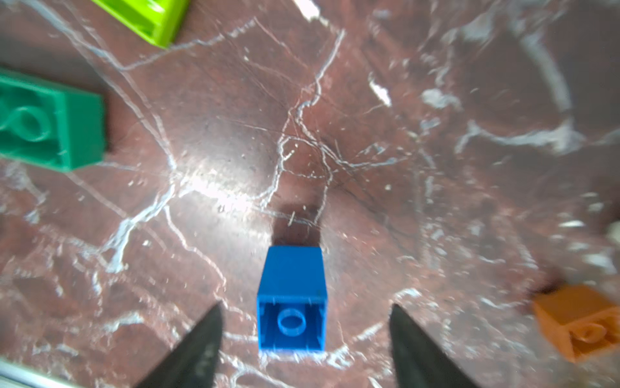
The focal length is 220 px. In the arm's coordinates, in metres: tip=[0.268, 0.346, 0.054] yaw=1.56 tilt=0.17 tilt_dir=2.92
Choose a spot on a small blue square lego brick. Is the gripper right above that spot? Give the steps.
Small blue square lego brick: at (292, 298)
Where the gripper would land: (306, 308)
Gap right in the image ≈ -0.006 m
Gap up in the image ≈ 0.005 m
Image right, in the arm's axes = (cos(yaw), sin(yaw)) = (cos(1.56), sin(1.56)) = (0.011, 1.000)
Image up, in the arm's axes = (-sin(yaw), cos(yaw)) = (-1.000, 0.011)
Move = gap right × image right + gap up × image up = -0.006 × (0.011, 1.000) + 0.005 × (-1.000, 0.011) = (-0.005, -0.006) m
Target = tip + move = (0.268, 0.346) + (-0.005, -0.006) = (0.263, 0.340) m
Distance to move = √((-0.005)² + (-0.006)²) = 0.008 m
Lined up (within 0.02 m)? 0.008 < 0.02, so yes
